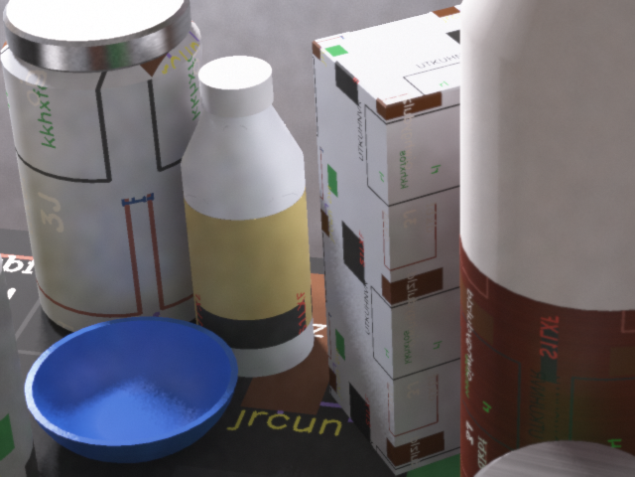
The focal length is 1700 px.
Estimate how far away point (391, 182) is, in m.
0.61
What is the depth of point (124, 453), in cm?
67.3
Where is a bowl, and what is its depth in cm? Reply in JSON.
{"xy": [132, 388], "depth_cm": 73.7}
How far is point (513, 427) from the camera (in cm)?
54.5
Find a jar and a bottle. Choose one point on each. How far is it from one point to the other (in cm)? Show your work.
Jar: at (104, 152), depth ~ 71.4 cm
Bottle: at (248, 221), depth ~ 70.3 cm
Offset across the image ~ 6.7 cm
Depth offset = 71.4 - 70.3 = 1.1 cm
Total distance = sqrt(offset across the image**2 + depth offset**2) = sqrt(6.7**2 + 1.1**2) = 6.8 cm
